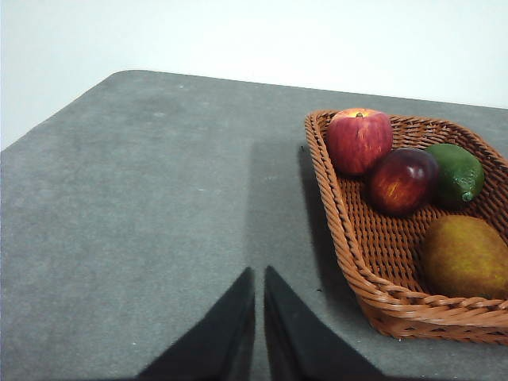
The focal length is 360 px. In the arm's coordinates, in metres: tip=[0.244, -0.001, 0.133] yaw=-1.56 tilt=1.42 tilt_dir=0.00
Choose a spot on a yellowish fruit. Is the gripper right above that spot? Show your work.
Yellowish fruit: pixel (465, 255)
Spot straight below the gripper: below the picture
Error right in the picture ≈ 0.146 m
Error up in the picture ≈ 0.103 m
Picture right, in the arm's axes = (cos(yaw), sin(yaw)) = (cos(-1.56), sin(-1.56)) = (0.011, -1.000)
Picture up, in the arm's axes = (-sin(yaw), cos(yaw)) = (1.000, 0.011)
Move = error right · picture right + error up · picture up = 0.146 · (0.011, -1.000) + 0.103 · (1.000, 0.011) = (0.105, -0.145) m
New position = tip + move = (0.244, -0.001) + (0.105, -0.145) = (0.349, -0.146) m
Distance to move = √(0.105² + (-0.145)²) = 0.179 m
Lined up (within 0.02 m)? 0.179 ≥ 0.02, so no
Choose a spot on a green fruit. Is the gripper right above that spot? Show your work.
Green fruit: pixel (456, 174)
Spot straight below the gripper: below the picture
Error right in the picture ≈ 0.187 m
Error up in the picture ≈ 0.209 m
Picture right, in the arm's axes = (cos(yaw), sin(yaw)) = (cos(-1.56), sin(-1.56)) = (0.011, -1.000)
Picture up, in the arm's axes = (-sin(yaw), cos(yaw)) = (1.000, 0.011)
Move = error right · picture right + error up · picture up = 0.187 · (0.011, -1.000) + 0.209 · (1.000, 0.011) = (0.211, -0.185) m
New position = tip + move = (0.244, -0.001) + (0.211, -0.185) = (0.455, -0.186) m
Distance to move = √(0.211² + (-0.185)²) = 0.281 m
Lined up (within 0.02 m)? 0.281 ≥ 0.02, so no
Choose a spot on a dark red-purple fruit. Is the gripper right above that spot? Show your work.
Dark red-purple fruit: pixel (400, 180)
Spot straight below the gripper: below the picture
Error right in the picture ≈ 0.127 m
Error up in the picture ≈ 0.188 m
Picture right, in the arm's axes = (cos(yaw), sin(yaw)) = (cos(-1.56), sin(-1.56)) = (0.011, -1.000)
Picture up, in the arm's axes = (-sin(yaw), cos(yaw)) = (1.000, 0.011)
Move = error right · picture right + error up · picture up = 0.127 · (0.011, -1.000) + 0.188 · (1.000, 0.011) = (0.189, -0.125) m
New position = tip + move = (0.244, -0.001) + (0.189, -0.125) = (0.433, -0.126) m
Distance to move = √(0.189² + (-0.125)²) = 0.227 m
Lined up (within 0.02 m)? 0.227 ≥ 0.02, so no
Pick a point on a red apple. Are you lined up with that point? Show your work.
Red apple: pixel (359, 140)
Spot straight below the gripper: below the picture
Error right in the picture ≈ 0.102 m
Error up in the picture ≈ 0.246 m
Picture right, in the arm's axes = (cos(yaw), sin(yaw)) = (cos(-1.56), sin(-1.56)) = (0.011, -1.000)
Picture up, in the arm's axes = (-sin(yaw), cos(yaw)) = (1.000, 0.011)
Move = error right · picture right + error up · picture up = 0.102 · (0.011, -1.000) + 0.246 · (1.000, 0.011) = (0.247, -0.099) m
New position = tip + move = (0.244, -0.001) + (0.247, -0.099) = (0.491, -0.100) m
Distance to move = √(0.247² + (-0.099)²) = 0.266 m
Lined up (within 0.02 m)? 0.266 ≥ 0.02, so no
